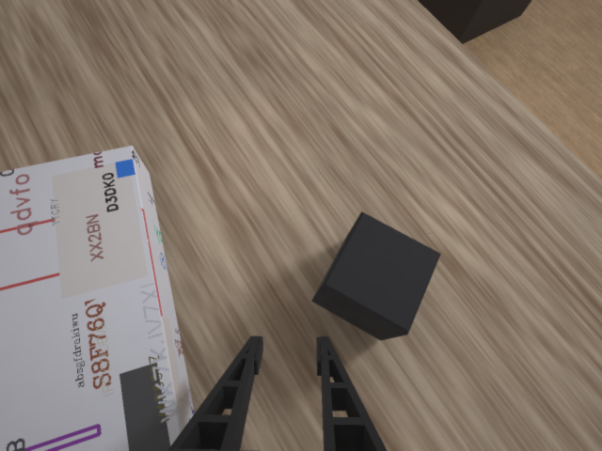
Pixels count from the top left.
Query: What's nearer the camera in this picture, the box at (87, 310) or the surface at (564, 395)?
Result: The box at (87, 310)
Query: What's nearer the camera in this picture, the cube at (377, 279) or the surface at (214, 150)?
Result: The cube at (377, 279)
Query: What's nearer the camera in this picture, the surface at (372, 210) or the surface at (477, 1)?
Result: The surface at (372, 210)
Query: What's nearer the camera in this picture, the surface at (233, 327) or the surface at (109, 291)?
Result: The surface at (109, 291)
